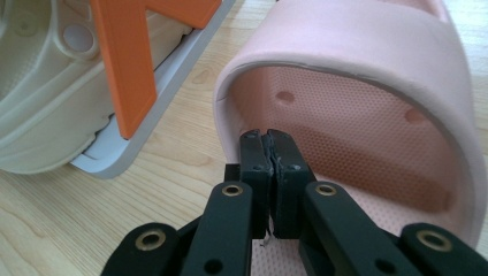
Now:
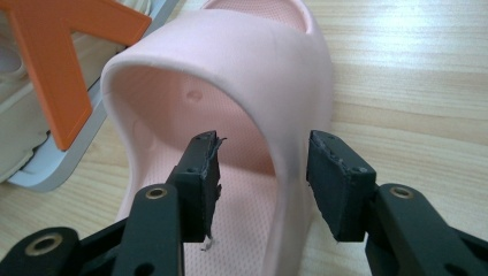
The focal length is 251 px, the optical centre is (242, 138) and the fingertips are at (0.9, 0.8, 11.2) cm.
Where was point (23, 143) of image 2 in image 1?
[87, 126]
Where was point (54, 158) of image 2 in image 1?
[117, 145]
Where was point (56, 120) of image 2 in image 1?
[123, 106]
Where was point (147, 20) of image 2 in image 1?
[218, 1]
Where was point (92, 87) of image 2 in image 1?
[156, 70]
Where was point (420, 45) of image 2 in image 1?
out of view
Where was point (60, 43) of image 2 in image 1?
[135, 21]
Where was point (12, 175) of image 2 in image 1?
[74, 158]
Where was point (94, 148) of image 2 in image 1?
[156, 139]
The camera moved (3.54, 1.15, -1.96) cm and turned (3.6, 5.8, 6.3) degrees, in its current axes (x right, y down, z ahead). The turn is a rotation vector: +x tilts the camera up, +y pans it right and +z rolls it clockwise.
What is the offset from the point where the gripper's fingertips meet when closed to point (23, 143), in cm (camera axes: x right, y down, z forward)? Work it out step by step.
Same point in image 1: (87, 126)
Lens distortion: small
Corrected for the turn = (87, 126) rotated by (-3.6, -5.8, -6.3) degrees = (50, 161)
Shift in x = 50 - 23 = 27 px
Pixels from centre = 50 - 242 = -192 px
Depth = (focal length * move right - pixels from centre * move ahead) / shift = (251 * 3.54 - (-192) * (-1.96)) / 27 = (888.54 - 376.32) / 27 = 512.22 / 27 = 19.0 cm
Right of the camera ~ -16.8 cm
Down from the camera ~ 0.3 cm
From the fingertips = (right, down, depth) - fingertips = (-16.8, 0.3, 19.0) - (0.9, 0.8, 11.2) = (-17.7, -0.5, 7.8) cm
Between the fingers? no
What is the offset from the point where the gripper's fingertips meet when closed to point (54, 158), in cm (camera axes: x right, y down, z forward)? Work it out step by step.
Same point in image 1: (117, 145)
Lens distortion: small
Corrected for the turn = (117, 145) rotated by (-3.6, -5.8, -6.3) degrees = (85, 178)
Shift in x = 85 - 54 = 31 px
Pixels from centre = 85 - 242 = -157 px
Depth = (focal length * move right - pixels from centre * move ahead) / shift = (251 * 3.54 - (-157) * (-1.96)) / 31 = (888.54 - 307.72) / 31 = 580.82 / 31 = 18.7 cm
Right of the camera ~ -14.2 cm
Down from the camera ~ 1.5 cm
From the fingertips = (right, down, depth) - fingertips = (-14.2, 1.5, 18.7) - (0.9, 0.8, 11.2) = (-15.1, 0.7, 7.5) cm
Between the fingers? no
